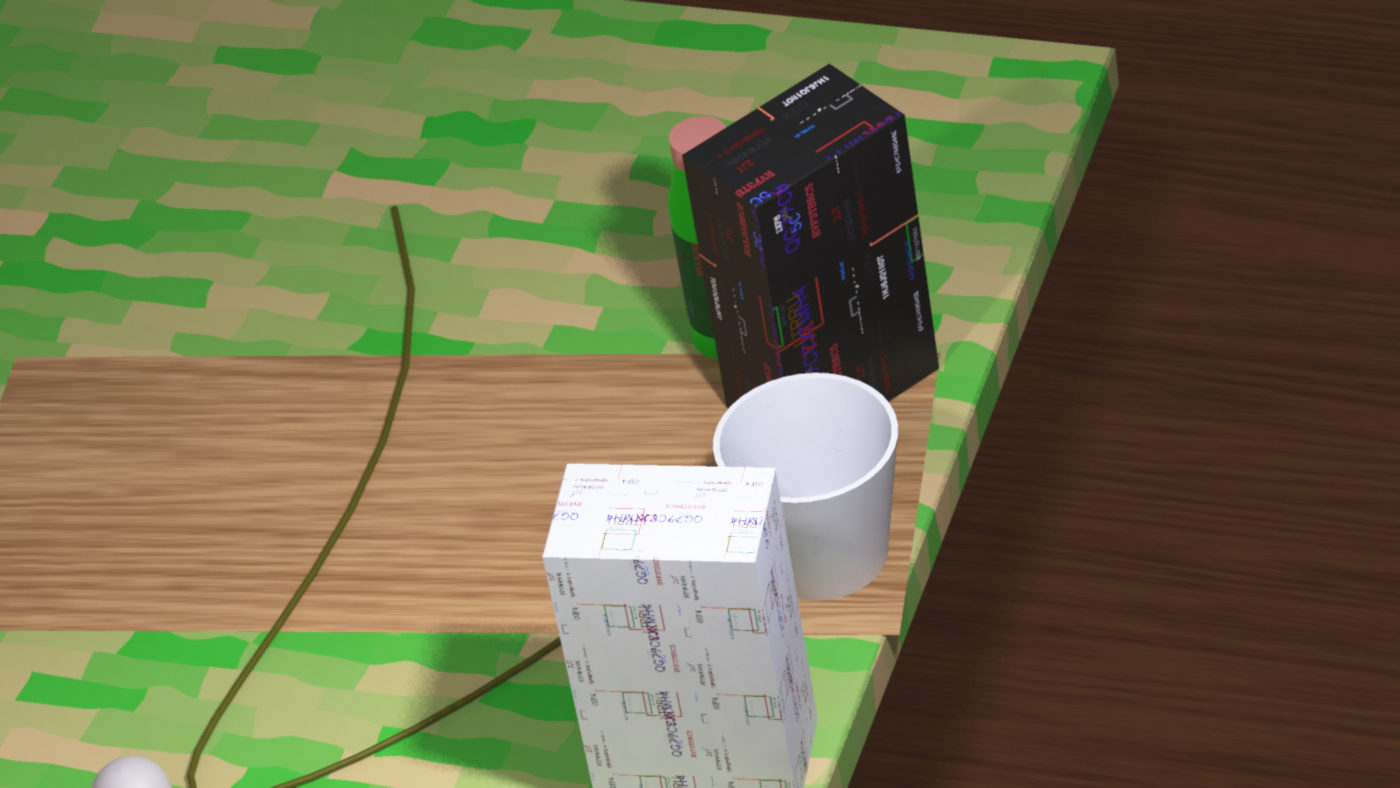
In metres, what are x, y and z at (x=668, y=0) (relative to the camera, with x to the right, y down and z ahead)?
(-0.024, -0.303, 3.841)

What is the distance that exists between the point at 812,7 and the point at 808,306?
4.435ft

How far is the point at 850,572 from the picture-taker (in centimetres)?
245.2

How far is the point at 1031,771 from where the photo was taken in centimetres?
320.9

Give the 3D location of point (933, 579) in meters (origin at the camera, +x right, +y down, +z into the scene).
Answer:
(0.157, 0.125, 3.347)

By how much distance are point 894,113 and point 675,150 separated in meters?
0.12

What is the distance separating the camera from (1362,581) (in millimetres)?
3293

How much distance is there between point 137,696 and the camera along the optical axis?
2.48m

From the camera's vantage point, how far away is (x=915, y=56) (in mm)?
2764

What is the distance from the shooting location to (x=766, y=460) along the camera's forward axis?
248.1 centimetres

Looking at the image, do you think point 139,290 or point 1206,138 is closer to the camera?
point 139,290

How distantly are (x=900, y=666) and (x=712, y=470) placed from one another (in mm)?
1015

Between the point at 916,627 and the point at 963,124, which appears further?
the point at 916,627

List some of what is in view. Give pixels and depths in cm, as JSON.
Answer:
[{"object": "box", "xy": [813, 241], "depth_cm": 246.2}]

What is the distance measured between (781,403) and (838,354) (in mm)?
61

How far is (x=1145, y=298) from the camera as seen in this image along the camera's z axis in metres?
3.52

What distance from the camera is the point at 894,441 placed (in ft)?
7.95
